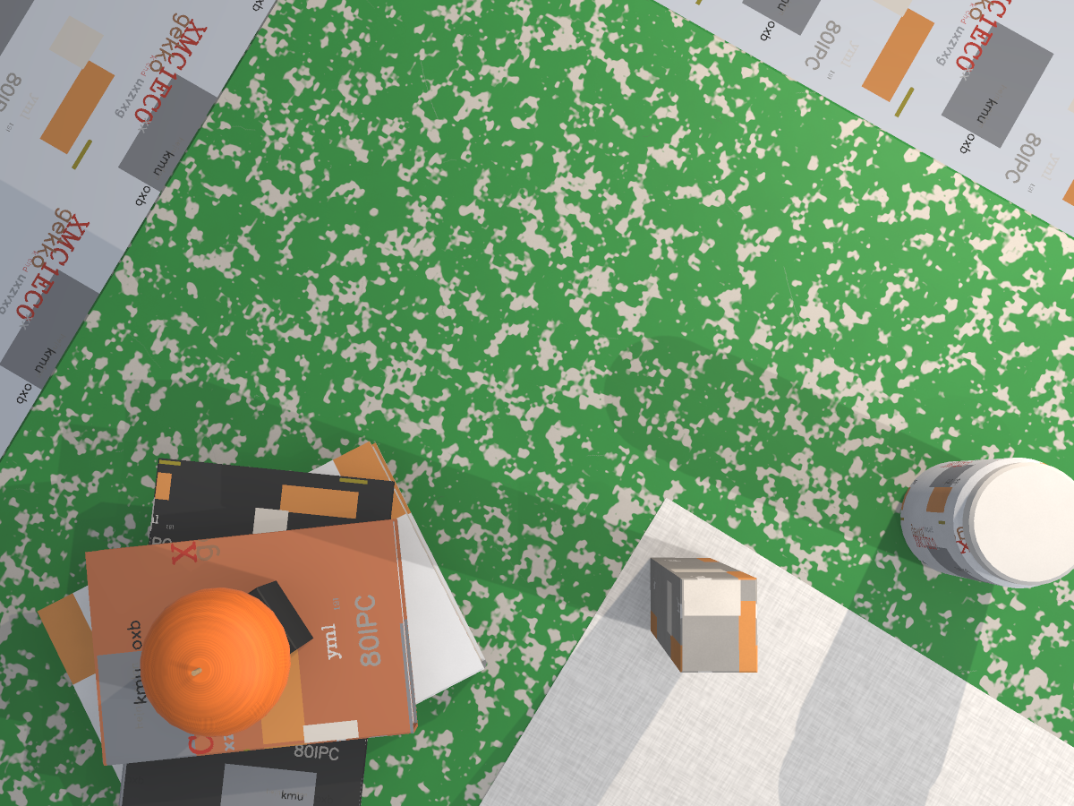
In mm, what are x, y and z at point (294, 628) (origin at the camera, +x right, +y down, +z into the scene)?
(-131, 121, 752)

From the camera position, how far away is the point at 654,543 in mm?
850

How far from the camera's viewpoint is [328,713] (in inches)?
30.72

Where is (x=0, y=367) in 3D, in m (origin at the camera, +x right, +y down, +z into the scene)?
(-0.586, -0.039, 1.530)

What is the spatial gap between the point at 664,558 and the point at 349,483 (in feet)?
0.633

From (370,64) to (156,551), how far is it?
1.064ft

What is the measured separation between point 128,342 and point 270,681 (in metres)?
0.278

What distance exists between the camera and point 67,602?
820 millimetres

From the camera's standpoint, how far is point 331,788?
31.58 inches

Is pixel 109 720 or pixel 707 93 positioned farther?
pixel 707 93

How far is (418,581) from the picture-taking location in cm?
81.9

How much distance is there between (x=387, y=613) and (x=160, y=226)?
28.3 cm

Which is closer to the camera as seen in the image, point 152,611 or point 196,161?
point 152,611

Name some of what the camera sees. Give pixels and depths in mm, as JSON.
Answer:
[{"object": "box", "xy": [704, 614], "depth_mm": 657}]

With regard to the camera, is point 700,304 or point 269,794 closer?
point 269,794

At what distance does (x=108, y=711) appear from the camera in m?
0.781

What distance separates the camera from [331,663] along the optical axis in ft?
2.565

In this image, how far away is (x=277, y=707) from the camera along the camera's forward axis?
78.1cm
